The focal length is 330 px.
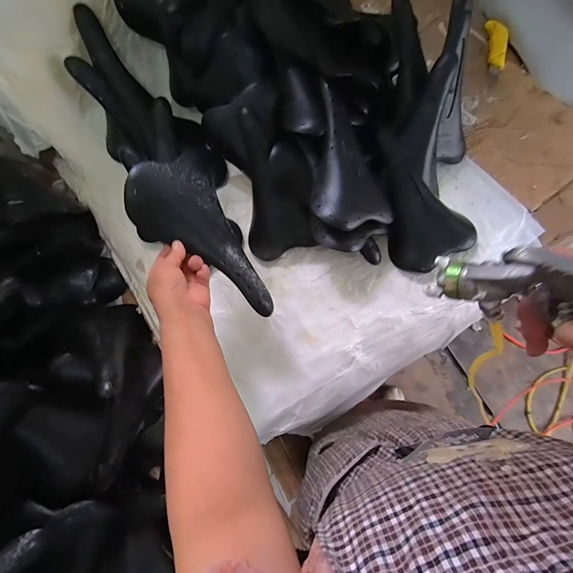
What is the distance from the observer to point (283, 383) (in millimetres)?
579

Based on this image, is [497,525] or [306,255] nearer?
[497,525]

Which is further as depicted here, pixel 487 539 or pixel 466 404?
pixel 466 404

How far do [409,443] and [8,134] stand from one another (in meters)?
0.919

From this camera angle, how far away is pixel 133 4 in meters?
0.573

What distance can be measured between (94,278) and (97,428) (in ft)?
0.895

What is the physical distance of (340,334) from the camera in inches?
22.83

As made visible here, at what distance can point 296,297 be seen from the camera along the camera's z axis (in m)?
0.604

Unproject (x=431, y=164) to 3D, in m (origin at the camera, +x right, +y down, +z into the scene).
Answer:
(0.258, -0.217, 0.576)

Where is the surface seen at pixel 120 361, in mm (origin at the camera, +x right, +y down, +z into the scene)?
(-258, 116, 524)

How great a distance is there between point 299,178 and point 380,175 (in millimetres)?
136

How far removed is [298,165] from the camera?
544 millimetres

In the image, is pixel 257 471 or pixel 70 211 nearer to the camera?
pixel 257 471

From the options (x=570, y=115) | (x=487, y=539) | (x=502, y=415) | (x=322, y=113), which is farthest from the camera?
(x=502, y=415)

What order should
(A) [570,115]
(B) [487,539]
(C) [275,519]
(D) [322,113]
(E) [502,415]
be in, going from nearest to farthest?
(B) [487,539], (C) [275,519], (D) [322,113], (A) [570,115], (E) [502,415]

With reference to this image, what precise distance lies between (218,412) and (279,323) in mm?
291

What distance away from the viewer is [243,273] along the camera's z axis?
1.557 ft

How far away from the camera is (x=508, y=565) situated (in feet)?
0.571

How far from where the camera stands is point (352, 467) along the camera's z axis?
417 millimetres

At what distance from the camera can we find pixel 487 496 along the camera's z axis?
0.212 metres

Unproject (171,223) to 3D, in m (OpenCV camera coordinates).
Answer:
(-0.151, -0.084, 0.441)

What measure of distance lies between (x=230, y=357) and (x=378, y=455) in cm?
28.9

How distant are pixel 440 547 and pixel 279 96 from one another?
60.3cm
